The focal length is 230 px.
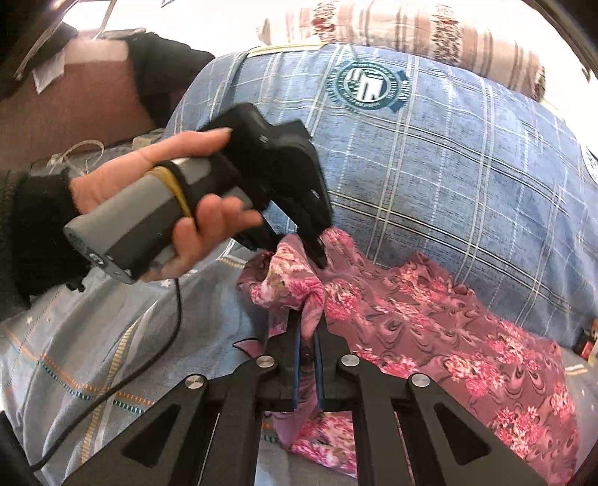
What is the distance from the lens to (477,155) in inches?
9.53

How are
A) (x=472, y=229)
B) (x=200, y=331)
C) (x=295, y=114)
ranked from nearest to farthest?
(x=200, y=331), (x=472, y=229), (x=295, y=114)

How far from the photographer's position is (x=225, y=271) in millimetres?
273

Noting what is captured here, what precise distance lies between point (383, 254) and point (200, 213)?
0.895ft

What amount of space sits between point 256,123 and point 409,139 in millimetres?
259

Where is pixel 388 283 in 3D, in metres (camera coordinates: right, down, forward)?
(0.112, 0.037, 0.272)

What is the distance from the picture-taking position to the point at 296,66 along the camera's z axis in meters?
0.352

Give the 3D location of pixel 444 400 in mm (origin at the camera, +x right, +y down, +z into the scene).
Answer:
(46, 47, 51)

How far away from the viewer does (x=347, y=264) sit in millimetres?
278

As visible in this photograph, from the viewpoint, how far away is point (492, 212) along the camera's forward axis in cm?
24.3

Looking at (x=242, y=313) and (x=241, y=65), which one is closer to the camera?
(x=242, y=313)

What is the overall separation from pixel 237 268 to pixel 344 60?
41.8 centimetres

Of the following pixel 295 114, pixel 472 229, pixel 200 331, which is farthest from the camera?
pixel 295 114

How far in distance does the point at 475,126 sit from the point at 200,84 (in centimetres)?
56.6

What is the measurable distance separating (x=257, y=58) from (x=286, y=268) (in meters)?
0.526

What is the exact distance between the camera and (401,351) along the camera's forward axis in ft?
0.511

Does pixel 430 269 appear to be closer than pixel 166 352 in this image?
No

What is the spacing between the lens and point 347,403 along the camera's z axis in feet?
0.207

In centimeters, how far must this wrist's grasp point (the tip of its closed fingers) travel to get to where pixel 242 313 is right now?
10.8

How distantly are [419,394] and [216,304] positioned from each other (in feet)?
0.683

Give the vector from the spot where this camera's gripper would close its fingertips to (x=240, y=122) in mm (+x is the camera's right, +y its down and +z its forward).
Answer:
(-45, -135, 19)

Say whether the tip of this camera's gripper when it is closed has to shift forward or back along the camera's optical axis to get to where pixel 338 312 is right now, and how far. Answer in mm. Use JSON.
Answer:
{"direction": "forward", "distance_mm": 57}

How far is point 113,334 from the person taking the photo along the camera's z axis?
0.161 m

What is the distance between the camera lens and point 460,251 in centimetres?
27.3

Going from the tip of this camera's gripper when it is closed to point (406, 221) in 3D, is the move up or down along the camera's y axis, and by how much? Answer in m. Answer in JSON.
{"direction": "up", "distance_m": 0.083}

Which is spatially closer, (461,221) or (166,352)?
(166,352)

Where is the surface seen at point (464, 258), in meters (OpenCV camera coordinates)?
(0.238, 0.007, 0.271)
